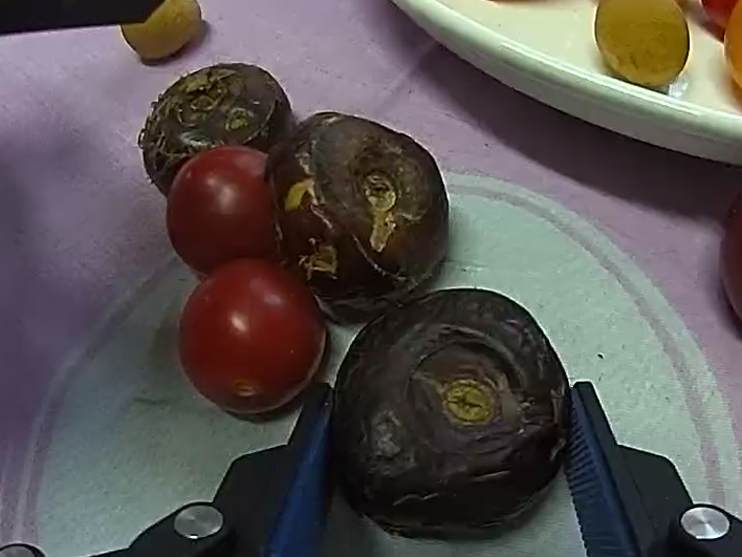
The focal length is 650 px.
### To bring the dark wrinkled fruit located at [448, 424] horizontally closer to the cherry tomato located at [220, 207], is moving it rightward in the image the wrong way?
Yes

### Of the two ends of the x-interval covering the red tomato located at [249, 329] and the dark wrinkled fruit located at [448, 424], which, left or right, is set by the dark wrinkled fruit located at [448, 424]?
Right

